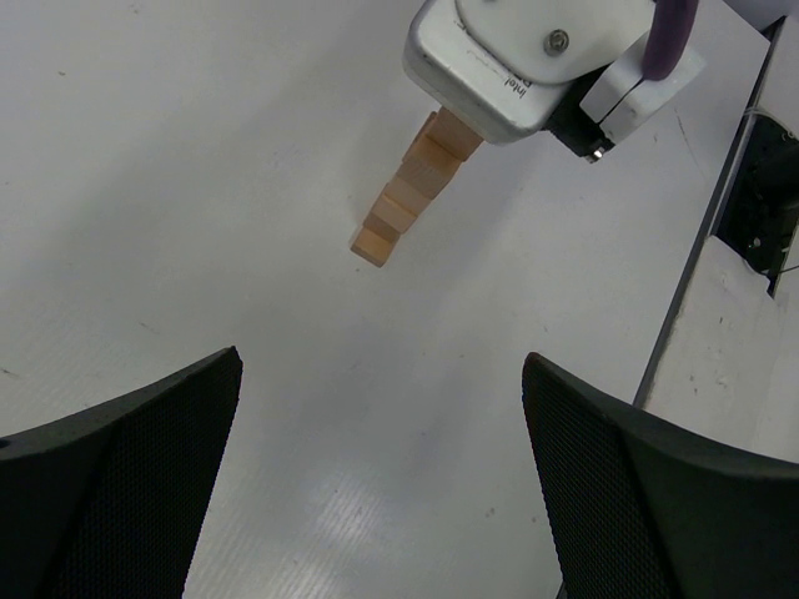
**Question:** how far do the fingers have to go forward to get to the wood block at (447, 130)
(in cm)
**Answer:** 17.9

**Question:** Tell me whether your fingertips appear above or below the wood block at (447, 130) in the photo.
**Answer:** below

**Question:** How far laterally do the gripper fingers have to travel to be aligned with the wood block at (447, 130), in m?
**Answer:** 0.033 to the right

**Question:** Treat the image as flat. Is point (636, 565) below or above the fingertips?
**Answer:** below

